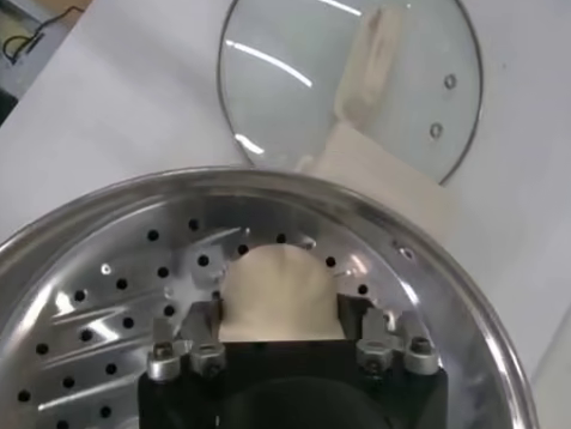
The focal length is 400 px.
1. Let me know whether the bun at pixel column 277, row 290 is farther from the camera than 10cm.
Yes
2. quick q: the spot at pixel column 478, row 97 under 60cm from the cam?
Yes
3. Quick check: how far is the bun at pixel column 277, row 290 from the spot at pixel column 478, row 97 (centimeters)? Digits only.
33.8
4. What's the straight distance from the spot at pixel column 99, row 133 over to the spot at pixel column 299, row 121 (centimeters)? Digits only.
19.2
5. Which is nearer to the camera, would you say: the spot at pixel column 182, row 362 or the spot at pixel column 99, row 133?
spot at pixel column 182, row 362
6. Camera-to-spot at pixel column 138, row 215 range (centimeters)? Digits only.
22.6
